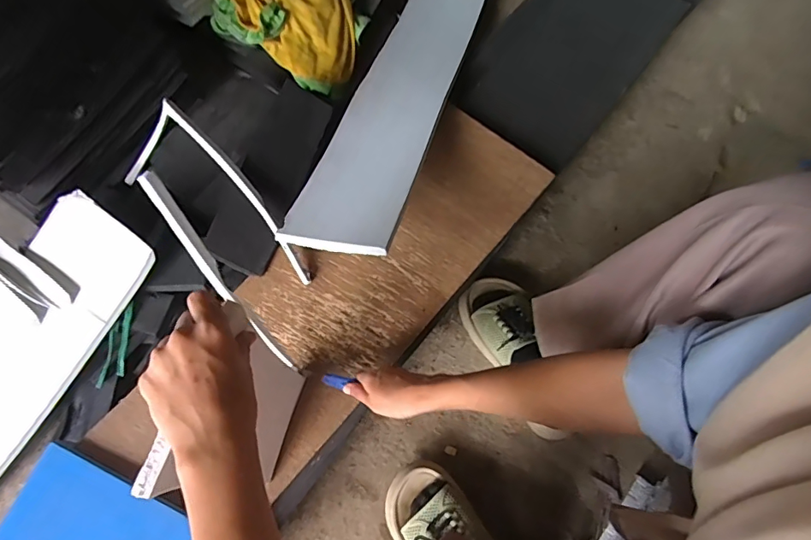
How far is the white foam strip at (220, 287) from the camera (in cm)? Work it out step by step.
Endpoints: (145, 172), (284, 364)
Real span ~ 26.3 cm
Apparent span = sqrt((284 - 145)**2 + (364 - 172)**2) = 237 px
Focal length ~ 490 px
Depth = focal length * real span / apparent span = 490 * 26.3 / 237 = 54.4 cm
